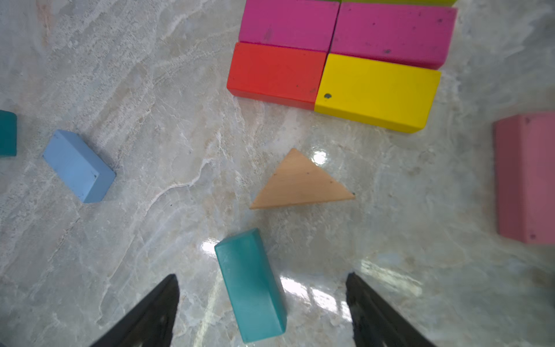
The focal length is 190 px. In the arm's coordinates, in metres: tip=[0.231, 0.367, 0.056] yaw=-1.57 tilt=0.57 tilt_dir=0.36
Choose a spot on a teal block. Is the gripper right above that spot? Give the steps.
Teal block: at (251, 286)
Spot straight below the gripper: (280, 255)
Error right in the image ≈ -0.016 m
Error up in the image ≈ -0.016 m
Image right, in the arm's axes = (cos(yaw), sin(yaw)) = (cos(-1.57), sin(-1.57)) = (0.001, -1.000)
Image up, in the arm's axes = (-sin(yaw), cos(yaw)) = (1.000, 0.001)
Move = error right · image right + error up · image up = -0.016 · (0.001, -1.000) + (-0.016) · (1.000, 0.001) = (-0.016, 0.016) m
Goal = tip + move = (0.231, 0.367) + (-0.016, 0.016) = (0.215, 0.383) m
Distance to move = √((-0.016)² + 0.016²) = 0.023 m
Lined up (within 0.02 m)? 0.023 ≥ 0.02, so no
